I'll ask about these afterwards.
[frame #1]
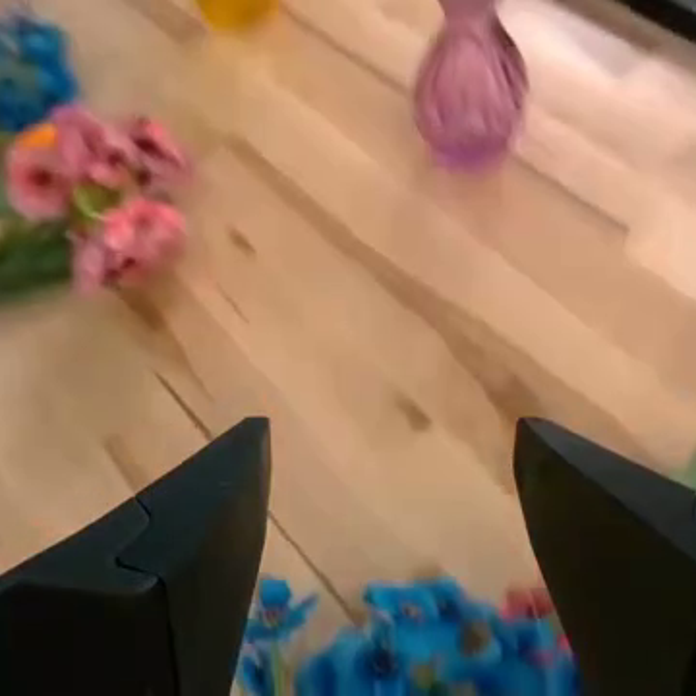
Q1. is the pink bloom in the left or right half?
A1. left

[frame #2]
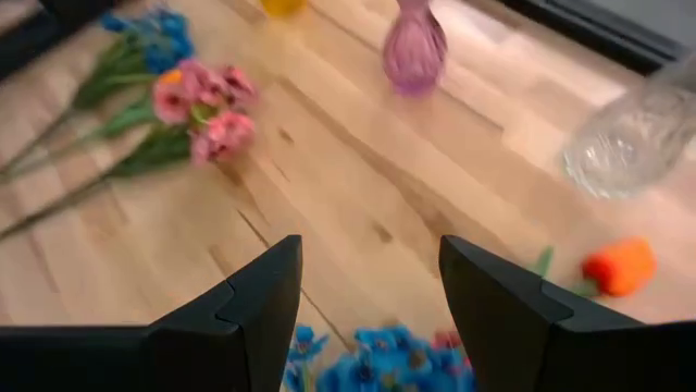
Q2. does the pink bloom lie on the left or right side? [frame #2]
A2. left

